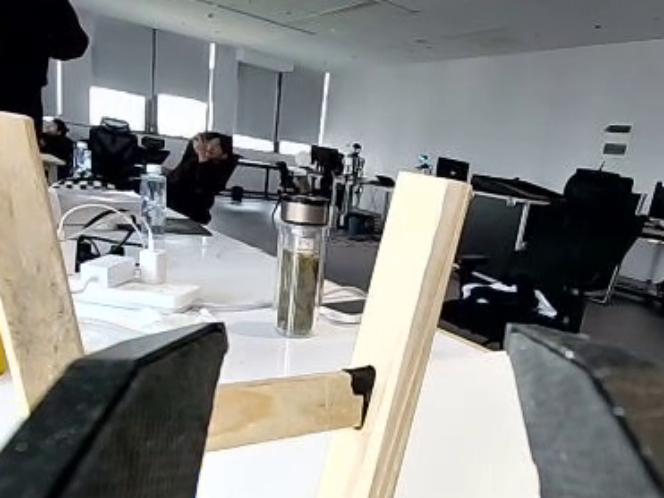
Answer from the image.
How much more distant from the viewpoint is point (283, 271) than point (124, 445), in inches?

By about 26 inches.

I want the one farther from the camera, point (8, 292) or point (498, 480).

Point (498, 480) is further.

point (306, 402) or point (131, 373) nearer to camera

That would be point (131, 373).

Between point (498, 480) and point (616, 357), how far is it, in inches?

approx 16 inches

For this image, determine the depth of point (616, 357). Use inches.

It's roughly 3 inches from the lens.

